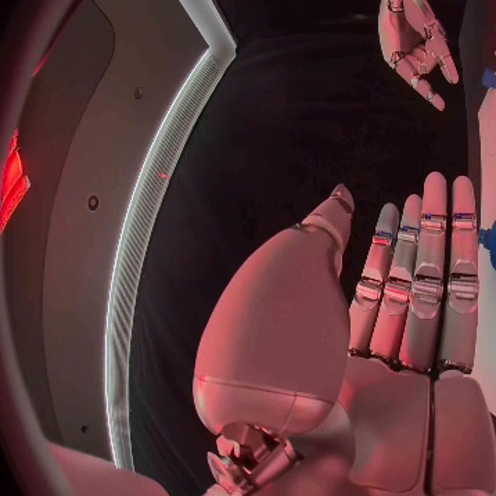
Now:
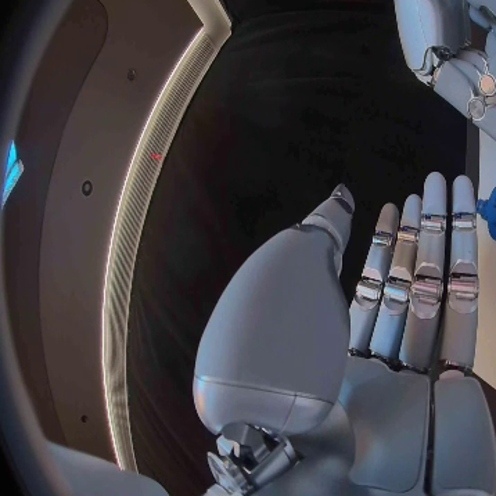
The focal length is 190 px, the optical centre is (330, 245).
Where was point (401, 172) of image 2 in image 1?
[403, 194]
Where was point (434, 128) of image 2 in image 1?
[436, 148]
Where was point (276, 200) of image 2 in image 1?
[279, 222]
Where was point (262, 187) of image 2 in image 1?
[266, 209]
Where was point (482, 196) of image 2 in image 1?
[484, 225]
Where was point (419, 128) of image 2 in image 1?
[421, 149]
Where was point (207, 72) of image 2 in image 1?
[212, 91]
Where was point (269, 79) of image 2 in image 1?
[273, 100]
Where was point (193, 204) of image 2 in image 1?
[197, 222]
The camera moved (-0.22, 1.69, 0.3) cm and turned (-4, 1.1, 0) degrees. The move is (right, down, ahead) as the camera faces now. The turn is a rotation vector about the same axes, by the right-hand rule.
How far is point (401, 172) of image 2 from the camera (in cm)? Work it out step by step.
In image 1: (403, 194)
Lens distortion: too large to triangulate
Depth: about 55.6 cm
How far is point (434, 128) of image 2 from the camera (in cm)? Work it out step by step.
In image 1: (436, 148)
Lens distortion: too large to triangulate
Depth: about 55.5 cm
